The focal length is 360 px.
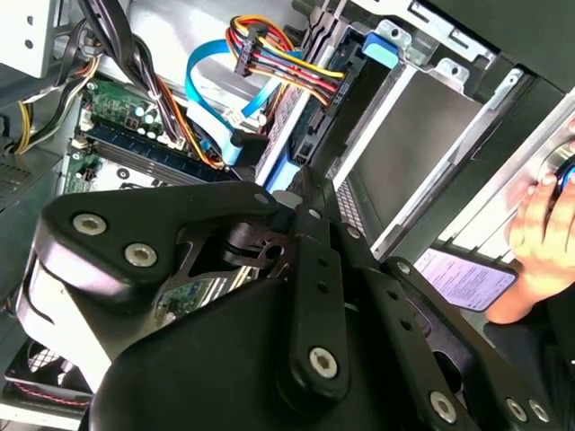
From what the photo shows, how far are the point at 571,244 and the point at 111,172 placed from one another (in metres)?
0.477

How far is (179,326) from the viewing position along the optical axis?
0.224ft

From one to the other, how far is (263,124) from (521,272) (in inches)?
15.84

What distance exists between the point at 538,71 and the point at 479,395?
142mm

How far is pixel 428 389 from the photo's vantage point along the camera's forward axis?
70 mm

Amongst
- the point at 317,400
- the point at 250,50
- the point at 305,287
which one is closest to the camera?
the point at 317,400

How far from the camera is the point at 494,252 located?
1.468 feet

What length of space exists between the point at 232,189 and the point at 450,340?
7.9 centimetres

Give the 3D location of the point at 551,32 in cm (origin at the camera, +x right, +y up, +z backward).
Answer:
(11.0, 7.5, -14.7)

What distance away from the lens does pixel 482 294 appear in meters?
0.476

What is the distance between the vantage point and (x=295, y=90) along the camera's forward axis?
21.9cm

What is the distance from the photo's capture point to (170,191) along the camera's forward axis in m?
0.096

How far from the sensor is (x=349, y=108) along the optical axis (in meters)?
0.182

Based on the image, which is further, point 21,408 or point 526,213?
point 526,213

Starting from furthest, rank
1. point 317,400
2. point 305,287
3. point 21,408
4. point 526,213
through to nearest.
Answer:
1. point 526,213
2. point 21,408
3. point 305,287
4. point 317,400

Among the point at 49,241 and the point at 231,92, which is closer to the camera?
the point at 49,241

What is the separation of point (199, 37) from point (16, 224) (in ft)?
0.732

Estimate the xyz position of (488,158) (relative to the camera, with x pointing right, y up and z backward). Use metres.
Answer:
(0.101, 0.027, -0.177)

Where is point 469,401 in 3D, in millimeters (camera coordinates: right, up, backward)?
(47, -48, -90)

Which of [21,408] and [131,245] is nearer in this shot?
[131,245]

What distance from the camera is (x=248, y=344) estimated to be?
0.233 feet

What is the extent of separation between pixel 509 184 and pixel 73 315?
43.9 cm

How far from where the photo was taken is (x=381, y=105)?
18.1 centimetres
